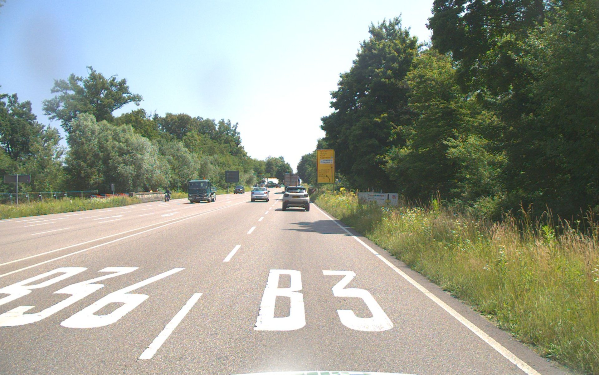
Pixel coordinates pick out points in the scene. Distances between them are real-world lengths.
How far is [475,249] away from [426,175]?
27312mm

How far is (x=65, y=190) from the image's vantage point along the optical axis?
6667 cm

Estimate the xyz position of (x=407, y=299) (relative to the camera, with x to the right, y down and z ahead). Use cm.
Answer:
(146, 153, 708)

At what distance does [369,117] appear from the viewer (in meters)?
51.7

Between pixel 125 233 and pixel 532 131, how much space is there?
1600cm

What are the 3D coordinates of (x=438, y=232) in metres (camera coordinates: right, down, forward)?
(3.06, 1.03, 11.47)

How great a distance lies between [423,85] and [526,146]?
14.3 metres

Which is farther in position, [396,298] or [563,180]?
[563,180]

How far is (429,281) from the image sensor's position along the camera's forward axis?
8318 millimetres

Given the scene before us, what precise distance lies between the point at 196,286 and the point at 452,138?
28.6m

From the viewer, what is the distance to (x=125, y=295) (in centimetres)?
699

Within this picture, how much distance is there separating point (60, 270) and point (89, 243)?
4.58 metres

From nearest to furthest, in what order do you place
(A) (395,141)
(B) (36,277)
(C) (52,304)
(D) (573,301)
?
(D) (573,301) < (C) (52,304) < (B) (36,277) < (A) (395,141)

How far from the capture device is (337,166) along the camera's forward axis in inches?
2329

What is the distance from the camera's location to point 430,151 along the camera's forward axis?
3771 cm

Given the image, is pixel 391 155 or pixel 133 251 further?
pixel 391 155

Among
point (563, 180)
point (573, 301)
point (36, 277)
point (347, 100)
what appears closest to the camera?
point (573, 301)

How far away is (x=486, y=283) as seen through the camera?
22.6 feet

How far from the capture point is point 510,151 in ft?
73.9

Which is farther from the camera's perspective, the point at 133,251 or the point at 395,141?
the point at 395,141

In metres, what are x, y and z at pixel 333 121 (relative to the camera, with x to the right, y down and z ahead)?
(3.31, -6.75, 56.64)

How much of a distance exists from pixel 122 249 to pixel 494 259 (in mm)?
8211

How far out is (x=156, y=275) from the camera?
858 centimetres
